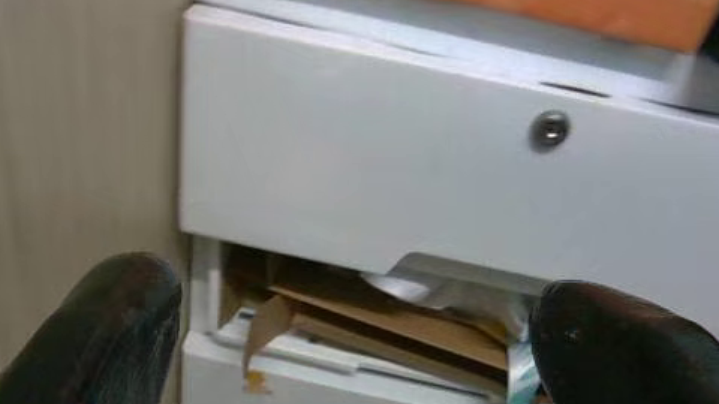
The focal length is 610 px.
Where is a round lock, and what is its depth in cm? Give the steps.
Pixel: (550, 127)
Edge pixels: (531, 130), (568, 130)
Span in pixels = 568 - 531 = 37 px
Physical span ≈ 2.1 cm
Distance from the camera = focal length × physical span / span in pixels = 610 × 2.1 / 37 = 34.6 cm
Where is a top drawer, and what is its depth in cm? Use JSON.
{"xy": [340, 150], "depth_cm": 37.8}
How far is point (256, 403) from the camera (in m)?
0.558
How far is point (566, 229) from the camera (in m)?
0.392
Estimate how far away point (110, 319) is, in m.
0.074
